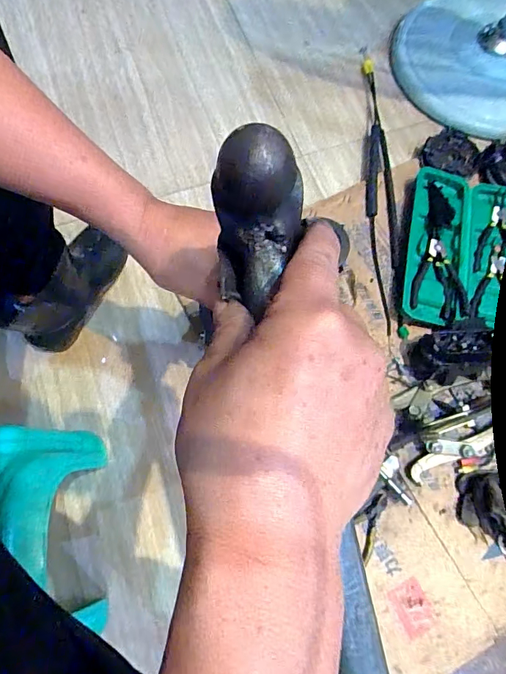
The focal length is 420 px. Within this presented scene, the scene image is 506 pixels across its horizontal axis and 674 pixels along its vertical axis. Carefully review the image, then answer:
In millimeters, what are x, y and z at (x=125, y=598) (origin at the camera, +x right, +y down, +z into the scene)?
(-174, 357, 577)

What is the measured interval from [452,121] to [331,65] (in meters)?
0.296

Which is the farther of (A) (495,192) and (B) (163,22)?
(B) (163,22)

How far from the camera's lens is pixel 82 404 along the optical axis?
0.674m

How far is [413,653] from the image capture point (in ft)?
1.804

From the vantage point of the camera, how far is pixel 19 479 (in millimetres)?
441

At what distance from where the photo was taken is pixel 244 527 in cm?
12.8

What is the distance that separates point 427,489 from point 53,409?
58.2 centimetres

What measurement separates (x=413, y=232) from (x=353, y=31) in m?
0.600

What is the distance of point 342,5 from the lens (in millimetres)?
1029

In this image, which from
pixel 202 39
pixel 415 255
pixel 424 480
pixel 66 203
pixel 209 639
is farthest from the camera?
pixel 202 39

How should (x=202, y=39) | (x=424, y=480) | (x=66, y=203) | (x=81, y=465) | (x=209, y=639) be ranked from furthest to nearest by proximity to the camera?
(x=202, y=39) > (x=424, y=480) > (x=81, y=465) > (x=66, y=203) > (x=209, y=639)

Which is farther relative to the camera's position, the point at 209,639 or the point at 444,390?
the point at 444,390

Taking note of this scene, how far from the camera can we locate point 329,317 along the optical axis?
0.144 metres

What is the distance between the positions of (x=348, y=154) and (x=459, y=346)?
1.499ft

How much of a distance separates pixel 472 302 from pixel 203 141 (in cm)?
59.6

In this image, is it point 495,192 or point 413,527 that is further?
point 495,192

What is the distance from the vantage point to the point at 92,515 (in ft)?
2.004

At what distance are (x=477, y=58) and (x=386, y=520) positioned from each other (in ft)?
3.058

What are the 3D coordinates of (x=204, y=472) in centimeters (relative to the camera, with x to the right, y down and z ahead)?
(-1.6, 4.5, 13.9)

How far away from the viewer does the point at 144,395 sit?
2.226 feet

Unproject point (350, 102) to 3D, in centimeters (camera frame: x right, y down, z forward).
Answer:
(20.9, -50.5, 91.1)

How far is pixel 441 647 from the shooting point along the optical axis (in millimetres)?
557
